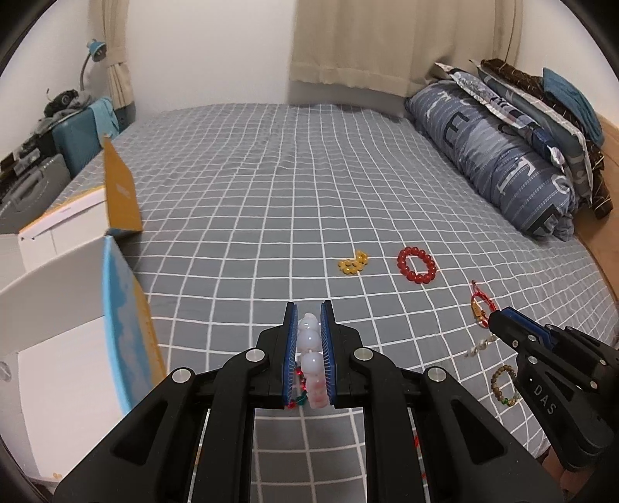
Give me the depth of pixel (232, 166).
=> 23.3 inches
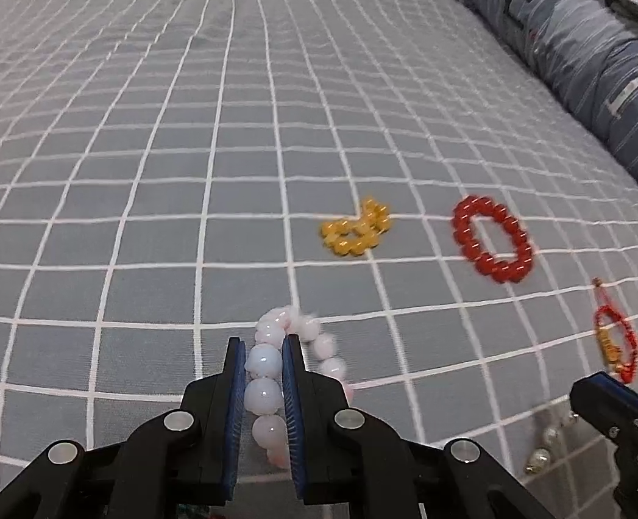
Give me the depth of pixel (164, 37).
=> 16.1 inches
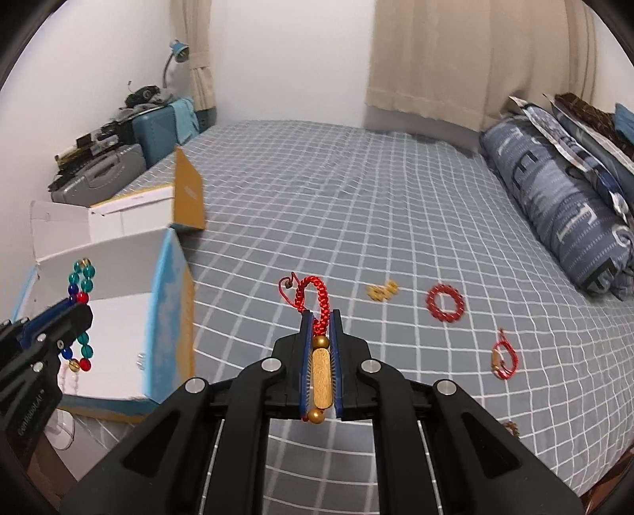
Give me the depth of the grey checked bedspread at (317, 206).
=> 23.2 inches
